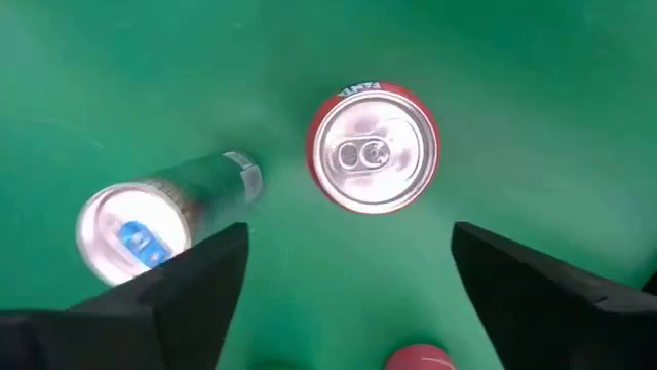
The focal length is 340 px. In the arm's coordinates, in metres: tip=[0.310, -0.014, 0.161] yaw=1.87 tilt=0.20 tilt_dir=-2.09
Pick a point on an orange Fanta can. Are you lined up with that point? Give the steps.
Orange Fanta can: at (374, 151)
Spot straight below the gripper: (363, 203)
Error right in the image ≈ 0.004 m
Error up in the image ≈ 0.023 m
Image right, in the arm's axes = (cos(yaw), sin(yaw)) = (cos(1.87), sin(1.87)) = (-0.295, 0.956)
Image up, in the arm's axes = (-sin(yaw), cos(yaw)) = (-0.956, -0.295)
Move = error right · image right + error up · image up = 0.004 · (-0.295, 0.956) + 0.023 · (-0.956, -0.295) = (-0.023, -0.003) m
Target = tip + move = (0.310, -0.014) + (-0.023, -0.003) = (0.287, -0.017) m
Distance to move = √((-0.023)² + (-0.003)²) = 0.023 m
Lined up (within 0.02 m)? 0.023 ≥ 0.02, so no
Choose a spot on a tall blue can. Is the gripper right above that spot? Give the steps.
Tall blue can: at (139, 228)
Spot straight below the gripper: (363, 203)
Error right in the image ≈ -0.100 m
Error up in the image ≈ -0.012 m
Image right, in the arm's axes = (cos(yaw), sin(yaw)) = (cos(1.87), sin(1.87)) = (-0.295, 0.956)
Image up, in the arm's axes = (-sin(yaw), cos(yaw)) = (-0.956, -0.295)
Move = error right · image right + error up · image up = -0.100 · (-0.295, 0.956) + (-0.012) · (-0.956, -0.295) = (0.041, -0.092) m
Target = tip + move = (0.310, -0.014) + (0.041, -0.092) = (0.351, -0.106) m
Distance to move = √(0.041² + (-0.092)²) = 0.101 m
Lined up (within 0.02 m)? 0.101 ≥ 0.02, so no
